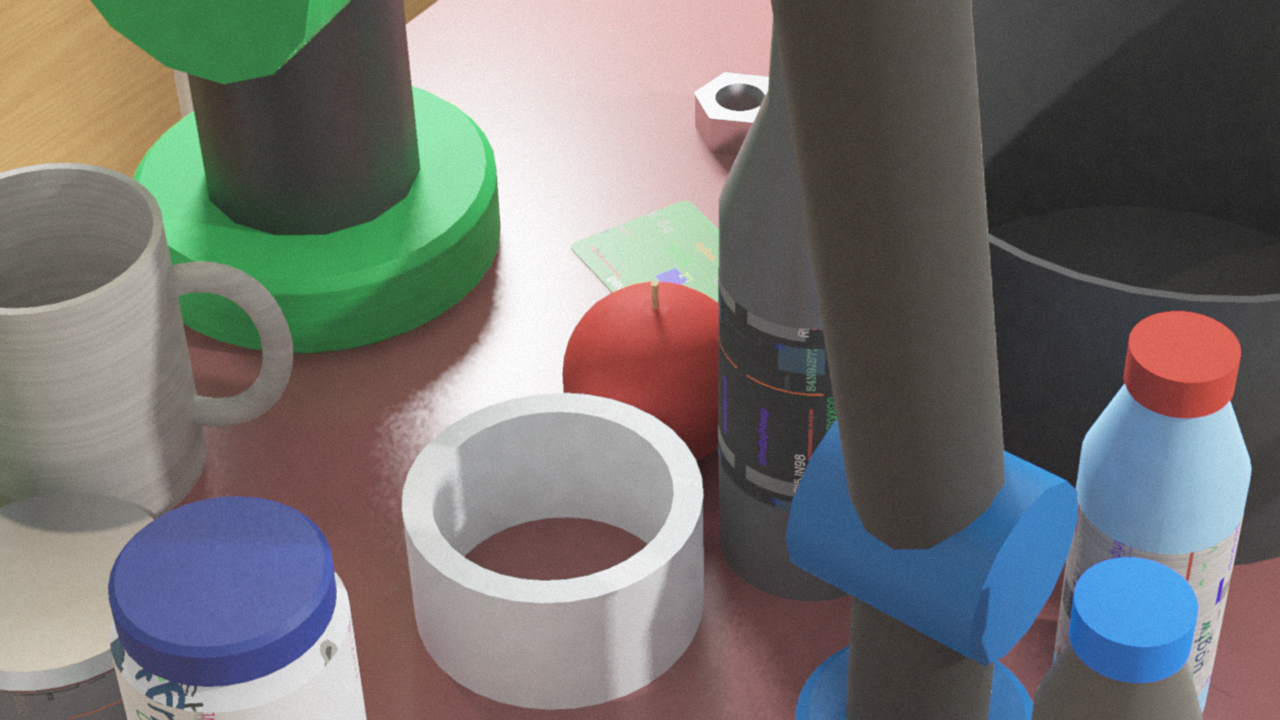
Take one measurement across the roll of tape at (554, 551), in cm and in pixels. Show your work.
Real size ≈ 9.1 cm
Edge pixels: (408, 558), (702, 544)
Size in the image = √((702 − 408)² + (558 − 544)²) = 294 px
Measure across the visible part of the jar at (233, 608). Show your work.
Real size ≈ 6.3 cm
Edge pixels: (111, 608), (349, 608)
Size in the image = 349 − 111 = 238 px
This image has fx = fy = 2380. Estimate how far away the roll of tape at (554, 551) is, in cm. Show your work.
Distance from the camera = focal length × real size ÷ size in the image = 2380 × 9.1 ÷ 294 = 73.7 cm
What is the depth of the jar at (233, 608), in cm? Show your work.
Distance from the camera = focal length × real size ÷ size in the image = 2380 × 6.3 ÷ 238 = 63.0 cm
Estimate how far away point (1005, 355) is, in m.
0.749
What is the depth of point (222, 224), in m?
0.874
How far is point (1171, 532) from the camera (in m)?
0.663
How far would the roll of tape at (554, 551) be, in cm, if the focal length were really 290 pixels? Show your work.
Distance from the camera = focal length × real size ÷ size in the image = 290 × 9.1 ÷ 294 = 9.0 cm
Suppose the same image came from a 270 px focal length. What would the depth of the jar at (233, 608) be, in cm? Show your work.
Distance from the camera = focal length × real size ÷ size in the image = 270 × 6.3 ÷ 238 = 7.1 cm
